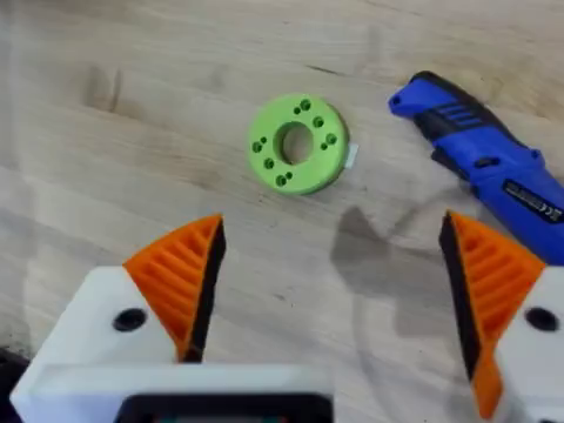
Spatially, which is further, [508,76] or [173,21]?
[173,21]

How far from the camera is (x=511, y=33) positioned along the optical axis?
0.332m

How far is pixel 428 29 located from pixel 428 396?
0.313 metres

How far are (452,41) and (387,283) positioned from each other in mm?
214

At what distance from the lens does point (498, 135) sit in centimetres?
29.6

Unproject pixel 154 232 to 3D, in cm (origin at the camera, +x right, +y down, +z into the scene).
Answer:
(-12.8, 2.1, 45.1)

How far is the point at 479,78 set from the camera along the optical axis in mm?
340

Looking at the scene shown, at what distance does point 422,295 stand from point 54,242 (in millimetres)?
392

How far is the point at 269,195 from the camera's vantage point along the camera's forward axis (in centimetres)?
40.6

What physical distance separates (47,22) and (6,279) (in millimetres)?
291

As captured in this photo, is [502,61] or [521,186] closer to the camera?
[521,186]

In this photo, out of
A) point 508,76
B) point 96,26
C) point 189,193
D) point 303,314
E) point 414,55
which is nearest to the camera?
point 508,76

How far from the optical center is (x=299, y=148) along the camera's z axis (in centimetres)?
39.3

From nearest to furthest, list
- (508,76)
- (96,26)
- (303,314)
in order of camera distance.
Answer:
(508,76) < (303,314) < (96,26)

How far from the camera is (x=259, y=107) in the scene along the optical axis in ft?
1.346

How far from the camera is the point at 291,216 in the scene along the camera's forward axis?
39.8 cm

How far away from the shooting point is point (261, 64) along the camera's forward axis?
40.9 cm

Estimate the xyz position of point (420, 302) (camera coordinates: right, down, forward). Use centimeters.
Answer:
(11.8, 7.8, 35.8)

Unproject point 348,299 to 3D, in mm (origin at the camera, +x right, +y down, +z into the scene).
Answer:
(59, 78, 380)

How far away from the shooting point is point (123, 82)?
464 millimetres

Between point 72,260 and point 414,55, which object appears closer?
point 414,55

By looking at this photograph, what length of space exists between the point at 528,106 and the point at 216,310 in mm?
332

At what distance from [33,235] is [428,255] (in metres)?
0.424
